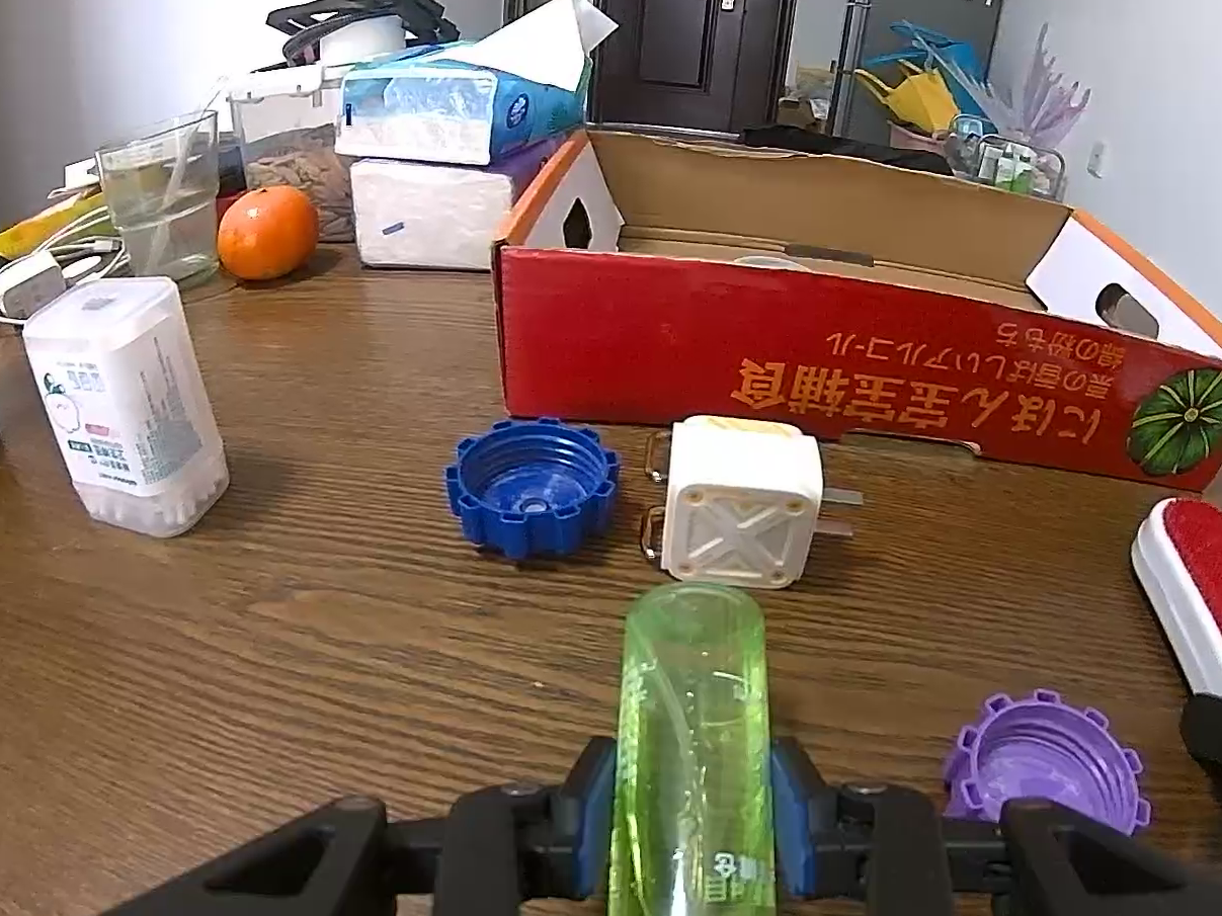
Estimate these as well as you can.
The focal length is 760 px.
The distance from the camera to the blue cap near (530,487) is 24.0 cm.
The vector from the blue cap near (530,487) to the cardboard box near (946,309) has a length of 15.5 cm.
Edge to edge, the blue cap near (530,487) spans 5.0 cm.
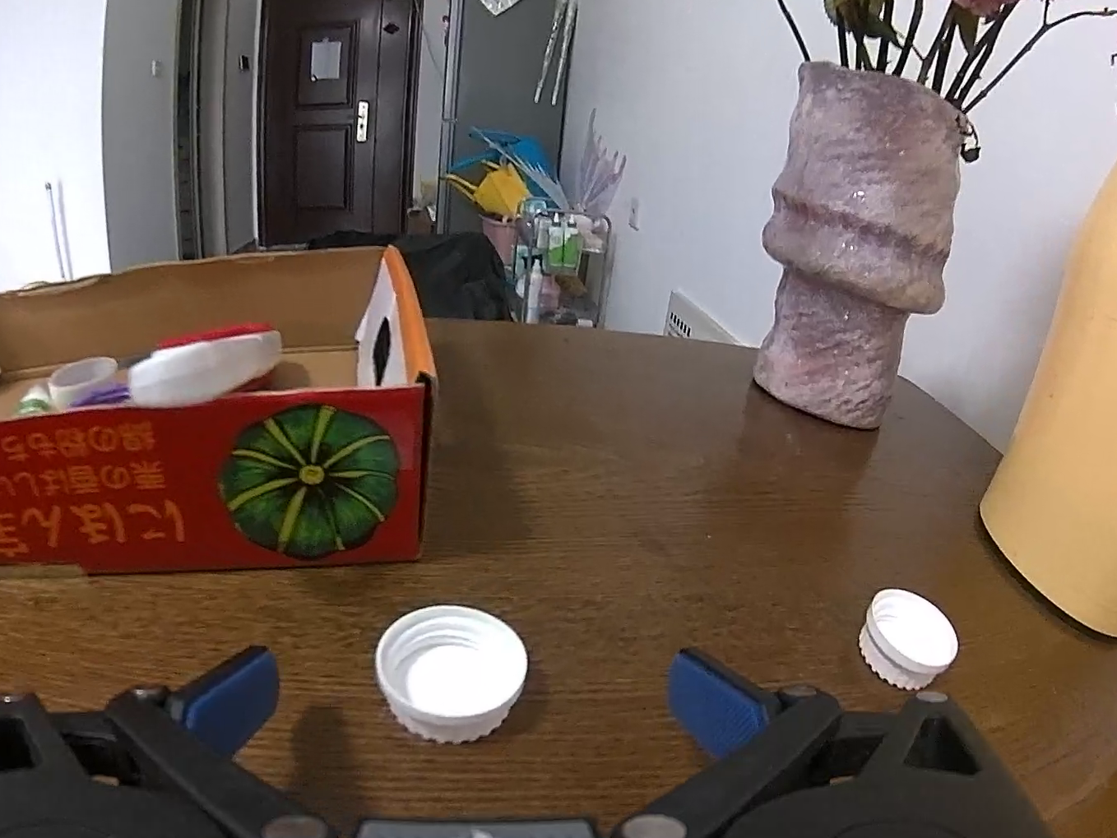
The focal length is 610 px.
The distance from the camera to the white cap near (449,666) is 16.6 cm.
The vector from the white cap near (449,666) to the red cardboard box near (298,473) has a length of 7.7 cm.
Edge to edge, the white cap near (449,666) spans 4.0 cm.
